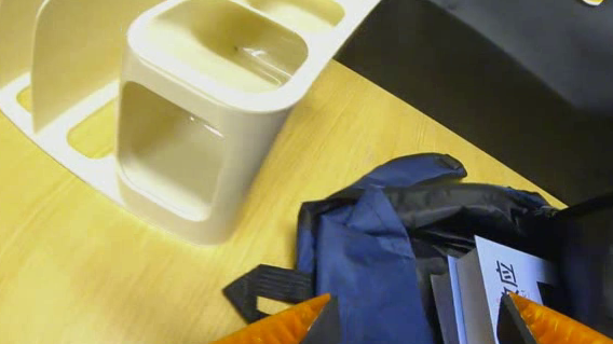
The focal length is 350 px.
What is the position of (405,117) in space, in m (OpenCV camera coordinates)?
(0.151, -0.098, 0.510)

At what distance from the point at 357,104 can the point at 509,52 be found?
0.804ft

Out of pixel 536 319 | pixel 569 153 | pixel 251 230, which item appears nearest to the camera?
pixel 536 319

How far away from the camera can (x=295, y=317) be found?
12.8cm

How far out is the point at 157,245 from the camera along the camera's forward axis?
23.8 centimetres

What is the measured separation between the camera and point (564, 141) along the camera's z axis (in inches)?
17.50

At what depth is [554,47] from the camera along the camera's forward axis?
0.369 m

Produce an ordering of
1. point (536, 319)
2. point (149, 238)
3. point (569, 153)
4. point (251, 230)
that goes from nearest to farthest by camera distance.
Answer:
1. point (536, 319)
2. point (149, 238)
3. point (251, 230)
4. point (569, 153)

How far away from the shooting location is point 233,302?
22.8cm

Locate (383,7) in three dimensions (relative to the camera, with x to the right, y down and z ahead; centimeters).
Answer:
(9.4, -27.3, 43.7)

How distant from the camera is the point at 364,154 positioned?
1.367 feet

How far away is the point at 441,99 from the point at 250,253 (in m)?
0.405

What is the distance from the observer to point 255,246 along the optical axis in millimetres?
277

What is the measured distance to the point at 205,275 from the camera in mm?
241

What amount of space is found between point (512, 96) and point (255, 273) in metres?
0.461

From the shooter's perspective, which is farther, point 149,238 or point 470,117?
point 470,117

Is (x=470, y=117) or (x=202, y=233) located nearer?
(x=202, y=233)

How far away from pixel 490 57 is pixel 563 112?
0.162 m

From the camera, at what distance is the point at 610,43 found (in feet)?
1.043

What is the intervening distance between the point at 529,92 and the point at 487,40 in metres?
0.116

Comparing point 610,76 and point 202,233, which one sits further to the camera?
point 610,76

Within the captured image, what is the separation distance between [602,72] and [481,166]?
10.63 inches

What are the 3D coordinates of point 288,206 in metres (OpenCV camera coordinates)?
(-0.018, 0.036, 0.324)
